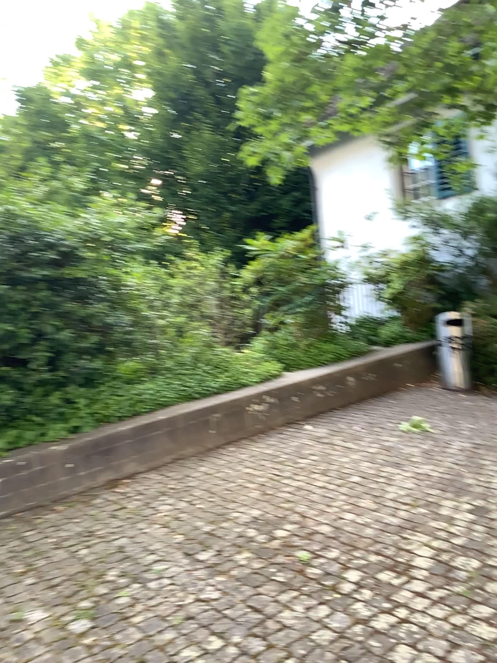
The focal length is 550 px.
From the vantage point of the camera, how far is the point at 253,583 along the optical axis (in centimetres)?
246

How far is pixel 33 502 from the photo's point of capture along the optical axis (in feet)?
12.1

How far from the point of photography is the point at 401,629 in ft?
6.70

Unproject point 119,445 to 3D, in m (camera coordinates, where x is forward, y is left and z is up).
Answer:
(4.49, 1.05, -0.99)

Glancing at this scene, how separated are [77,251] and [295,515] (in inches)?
101

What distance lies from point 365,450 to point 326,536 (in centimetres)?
147

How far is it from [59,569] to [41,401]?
6.10 ft

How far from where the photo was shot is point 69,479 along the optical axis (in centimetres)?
400

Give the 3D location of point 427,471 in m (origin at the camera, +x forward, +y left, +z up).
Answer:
(3.64, -1.19, -0.97)

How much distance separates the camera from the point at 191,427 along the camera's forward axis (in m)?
4.95

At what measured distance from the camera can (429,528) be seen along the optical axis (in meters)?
2.82

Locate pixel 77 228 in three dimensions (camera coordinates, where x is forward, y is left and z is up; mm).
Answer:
(4180, 1288, 731)

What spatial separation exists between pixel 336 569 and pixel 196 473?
172 cm

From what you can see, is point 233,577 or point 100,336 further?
point 100,336

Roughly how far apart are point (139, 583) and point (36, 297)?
2361 millimetres

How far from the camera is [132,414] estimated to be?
4.80 metres

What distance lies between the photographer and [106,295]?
4707mm

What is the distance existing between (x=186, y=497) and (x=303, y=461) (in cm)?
98

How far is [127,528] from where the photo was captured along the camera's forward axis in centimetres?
318
